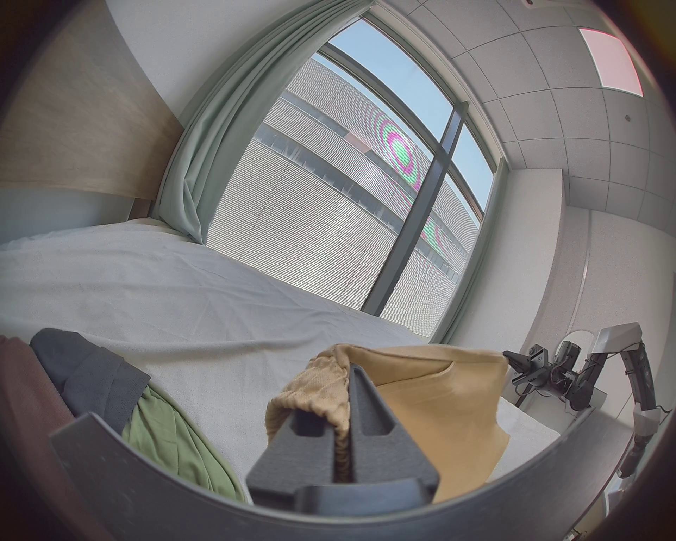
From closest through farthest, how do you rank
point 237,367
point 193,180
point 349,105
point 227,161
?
1. point 237,367
2. point 193,180
3. point 227,161
4. point 349,105

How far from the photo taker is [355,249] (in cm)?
132.1

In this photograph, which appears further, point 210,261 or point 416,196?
point 416,196

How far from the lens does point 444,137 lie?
1.46 metres

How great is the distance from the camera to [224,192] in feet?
2.58

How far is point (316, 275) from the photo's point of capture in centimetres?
122.5

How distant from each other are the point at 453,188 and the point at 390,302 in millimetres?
1341

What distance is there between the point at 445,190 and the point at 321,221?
50.73 inches

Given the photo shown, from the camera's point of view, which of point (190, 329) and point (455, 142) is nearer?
point (190, 329)

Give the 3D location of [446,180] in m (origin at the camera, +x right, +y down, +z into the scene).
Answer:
(1.071, -0.890, 1.516)

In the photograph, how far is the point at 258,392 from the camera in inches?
9.38

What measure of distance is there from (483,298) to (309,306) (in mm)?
1918

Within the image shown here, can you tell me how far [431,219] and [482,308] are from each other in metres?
1.13

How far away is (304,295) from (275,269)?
0.28 meters

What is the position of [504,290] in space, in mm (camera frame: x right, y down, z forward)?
(1760, 201, 1495)

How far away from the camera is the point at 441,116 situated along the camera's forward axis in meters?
1.41

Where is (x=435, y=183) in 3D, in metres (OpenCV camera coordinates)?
(0.857, -0.764, 1.384)

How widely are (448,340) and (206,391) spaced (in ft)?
7.16

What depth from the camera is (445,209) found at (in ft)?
5.11

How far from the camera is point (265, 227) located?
3.268 feet

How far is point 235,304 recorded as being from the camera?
1.511 ft

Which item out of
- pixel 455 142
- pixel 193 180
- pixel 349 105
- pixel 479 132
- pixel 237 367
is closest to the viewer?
pixel 237 367

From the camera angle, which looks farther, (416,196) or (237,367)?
(416,196)
